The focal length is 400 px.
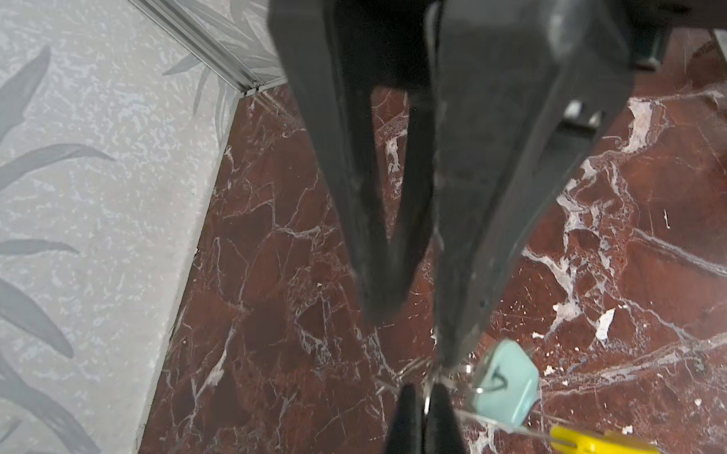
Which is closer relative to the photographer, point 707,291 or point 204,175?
point 707,291

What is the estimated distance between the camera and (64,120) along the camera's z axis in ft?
1.871

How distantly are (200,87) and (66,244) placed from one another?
1.030ft

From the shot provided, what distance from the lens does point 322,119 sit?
0.286 feet

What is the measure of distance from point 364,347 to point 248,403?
6.21 inches

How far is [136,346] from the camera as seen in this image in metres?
0.618

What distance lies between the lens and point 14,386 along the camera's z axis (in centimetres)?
51.7

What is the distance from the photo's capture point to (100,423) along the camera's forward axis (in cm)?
57.7

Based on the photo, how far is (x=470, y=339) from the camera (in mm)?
96

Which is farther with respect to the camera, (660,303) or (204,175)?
(204,175)

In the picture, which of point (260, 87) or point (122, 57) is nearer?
point (122, 57)

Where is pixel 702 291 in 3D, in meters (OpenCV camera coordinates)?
(0.278, 0.051, 0.291)

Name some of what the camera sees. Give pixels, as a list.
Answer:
- thin keyring (604, 451)
- dangling mint-tagged key (506, 389)

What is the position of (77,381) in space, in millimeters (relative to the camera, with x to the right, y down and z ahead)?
(-335, 169, 563)

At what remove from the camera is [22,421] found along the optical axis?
520 mm

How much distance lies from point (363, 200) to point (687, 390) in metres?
0.335

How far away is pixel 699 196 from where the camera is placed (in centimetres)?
31.0

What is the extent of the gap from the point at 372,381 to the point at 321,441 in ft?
0.245
